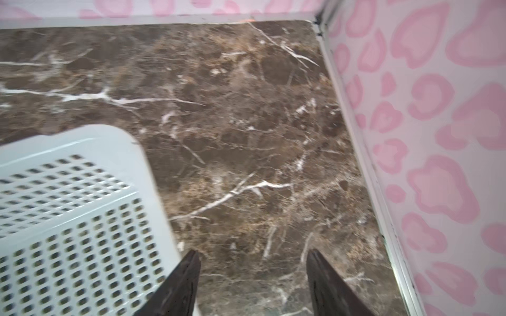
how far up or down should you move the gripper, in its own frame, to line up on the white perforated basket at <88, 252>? Down 4.0 inches
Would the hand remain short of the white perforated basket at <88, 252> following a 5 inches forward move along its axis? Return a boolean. False
